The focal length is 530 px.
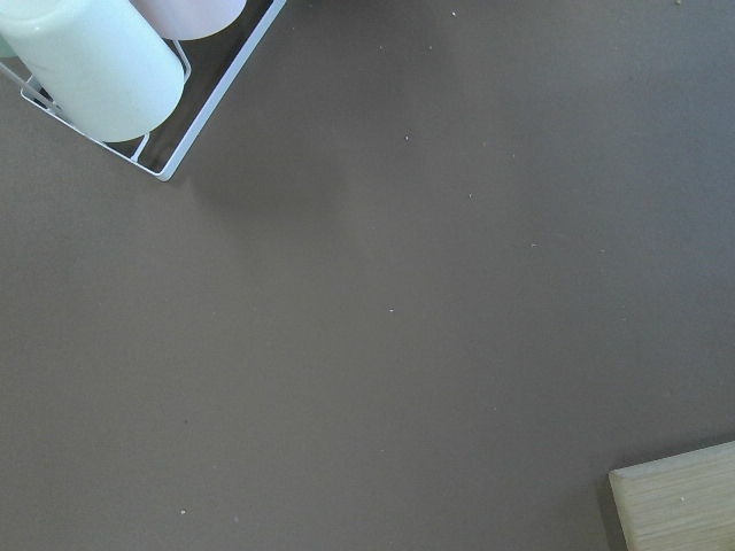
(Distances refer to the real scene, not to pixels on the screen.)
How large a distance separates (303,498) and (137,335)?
0.557ft

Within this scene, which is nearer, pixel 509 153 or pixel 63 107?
pixel 63 107

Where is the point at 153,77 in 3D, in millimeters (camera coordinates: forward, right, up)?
(314, -126, 118)

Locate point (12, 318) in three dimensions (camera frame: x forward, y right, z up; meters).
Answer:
(0.398, -0.266, -0.030)

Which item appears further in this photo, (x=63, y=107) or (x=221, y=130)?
(x=221, y=130)

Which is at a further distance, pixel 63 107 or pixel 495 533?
pixel 495 533

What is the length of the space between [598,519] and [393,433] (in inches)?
6.12

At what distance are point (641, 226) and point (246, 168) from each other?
30.4 centimetres

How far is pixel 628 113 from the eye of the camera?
1.361 ft

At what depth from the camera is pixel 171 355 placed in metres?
0.393

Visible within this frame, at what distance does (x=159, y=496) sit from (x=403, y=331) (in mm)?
210

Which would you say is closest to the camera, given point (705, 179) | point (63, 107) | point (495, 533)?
point (63, 107)

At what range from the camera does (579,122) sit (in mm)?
414

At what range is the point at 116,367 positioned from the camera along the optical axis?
39.2 cm

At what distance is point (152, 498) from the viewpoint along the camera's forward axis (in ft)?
1.243

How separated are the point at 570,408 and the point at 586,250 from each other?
117 mm

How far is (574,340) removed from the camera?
1.284 feet

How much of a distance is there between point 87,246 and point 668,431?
44.9 cm

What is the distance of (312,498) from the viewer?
14.87 inches

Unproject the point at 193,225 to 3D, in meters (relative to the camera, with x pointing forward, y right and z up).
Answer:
(0.407, -0.133, 0.040)

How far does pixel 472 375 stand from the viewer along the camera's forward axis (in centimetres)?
38.9

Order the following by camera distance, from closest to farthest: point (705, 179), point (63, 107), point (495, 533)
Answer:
point (63, 107), point (495, 533), point (705, 179)

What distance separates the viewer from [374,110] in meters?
0.418
